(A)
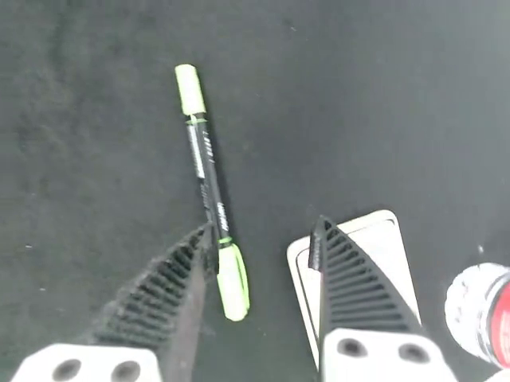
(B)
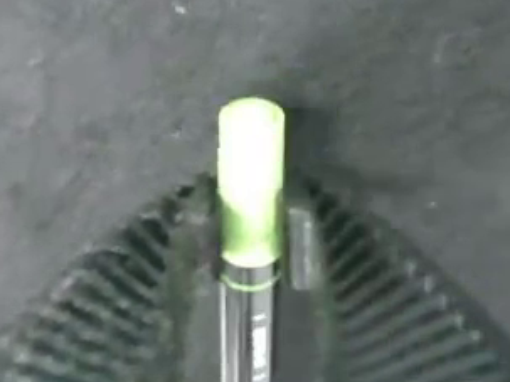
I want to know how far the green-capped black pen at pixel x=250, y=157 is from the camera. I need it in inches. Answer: about 4.5 inches
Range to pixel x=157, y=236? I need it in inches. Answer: about 4.3 inches
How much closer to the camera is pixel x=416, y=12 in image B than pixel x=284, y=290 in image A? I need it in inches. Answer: 4.3 inches
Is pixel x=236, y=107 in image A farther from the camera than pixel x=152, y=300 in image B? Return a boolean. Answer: true
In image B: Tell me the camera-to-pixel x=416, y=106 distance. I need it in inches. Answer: about 4.5 inches
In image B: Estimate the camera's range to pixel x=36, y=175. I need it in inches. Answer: about 5.3 inches
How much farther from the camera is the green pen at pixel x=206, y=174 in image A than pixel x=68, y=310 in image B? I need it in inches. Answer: 4.0 inches
